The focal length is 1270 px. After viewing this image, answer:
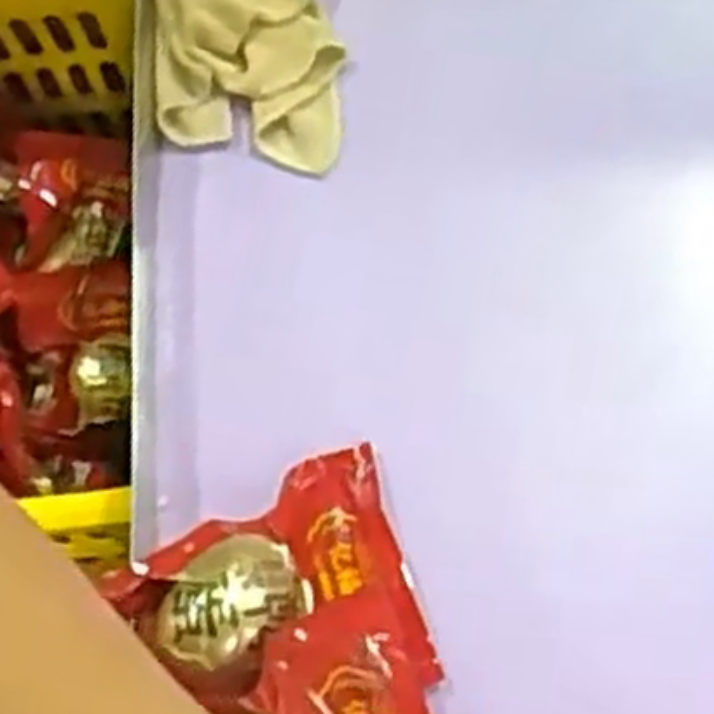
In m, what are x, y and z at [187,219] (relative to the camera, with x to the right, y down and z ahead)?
(-0.076, -0.063, 0.580)

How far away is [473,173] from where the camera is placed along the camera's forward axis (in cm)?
58.5

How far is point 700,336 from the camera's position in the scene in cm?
54.0

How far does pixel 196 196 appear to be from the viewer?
22.79 inches

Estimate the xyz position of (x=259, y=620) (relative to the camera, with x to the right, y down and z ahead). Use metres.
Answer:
(-0.034, 0.093, 0.459)

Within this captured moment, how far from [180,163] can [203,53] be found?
0.051 metres

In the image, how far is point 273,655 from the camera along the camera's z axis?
18.03 inches

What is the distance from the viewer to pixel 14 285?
71.4 cm

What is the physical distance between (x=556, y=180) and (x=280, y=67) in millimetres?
137

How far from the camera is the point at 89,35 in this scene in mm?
691

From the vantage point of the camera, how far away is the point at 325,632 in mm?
472

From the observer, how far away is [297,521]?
19.86 inches

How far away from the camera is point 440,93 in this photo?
0.597 meters

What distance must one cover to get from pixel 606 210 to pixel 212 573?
24.5cm

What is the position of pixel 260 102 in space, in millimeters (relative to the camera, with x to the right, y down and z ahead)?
(-43, -115, 570)

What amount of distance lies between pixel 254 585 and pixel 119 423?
254 mm
